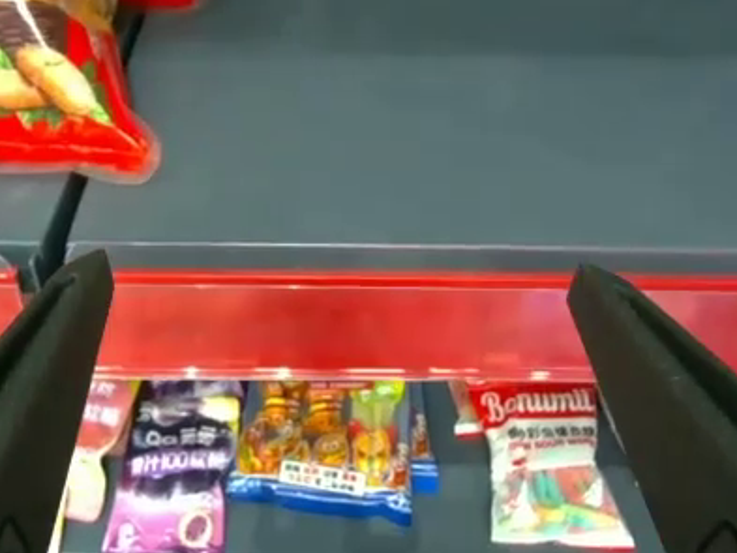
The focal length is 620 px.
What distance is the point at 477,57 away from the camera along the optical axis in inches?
10.09

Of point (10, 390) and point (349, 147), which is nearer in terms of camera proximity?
point (10, 390)

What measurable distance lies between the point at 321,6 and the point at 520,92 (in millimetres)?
99

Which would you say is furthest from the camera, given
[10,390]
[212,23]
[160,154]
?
[212,23]

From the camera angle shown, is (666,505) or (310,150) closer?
(666,505)

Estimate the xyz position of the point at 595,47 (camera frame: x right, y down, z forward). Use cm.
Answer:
(9.0, -9.1, 26.5)

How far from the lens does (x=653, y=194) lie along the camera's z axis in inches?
8.15

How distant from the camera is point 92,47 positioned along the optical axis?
0.203 metres

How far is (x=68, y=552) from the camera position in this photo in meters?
0.447

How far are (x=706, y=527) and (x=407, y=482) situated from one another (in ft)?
1.313

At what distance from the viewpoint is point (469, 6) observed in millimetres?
283

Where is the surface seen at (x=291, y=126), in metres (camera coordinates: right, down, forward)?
(-0.028, -0.053, 0.220)

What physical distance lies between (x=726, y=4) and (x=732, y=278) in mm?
163

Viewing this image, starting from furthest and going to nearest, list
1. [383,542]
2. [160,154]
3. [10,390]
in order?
[383,542]
[160,154]
[10,390]

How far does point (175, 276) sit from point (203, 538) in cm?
34.4

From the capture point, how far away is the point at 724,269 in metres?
0.191

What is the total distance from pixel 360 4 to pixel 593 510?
15.83 inches

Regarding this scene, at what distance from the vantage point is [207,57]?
0.812 feet

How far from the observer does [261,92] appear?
0.233 m

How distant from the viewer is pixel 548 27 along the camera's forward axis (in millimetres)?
274

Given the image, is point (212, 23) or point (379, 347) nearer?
point (379, 347)

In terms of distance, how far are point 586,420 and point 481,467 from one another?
0.303 feet

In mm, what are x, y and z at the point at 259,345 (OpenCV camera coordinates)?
(-33, 21, 183)
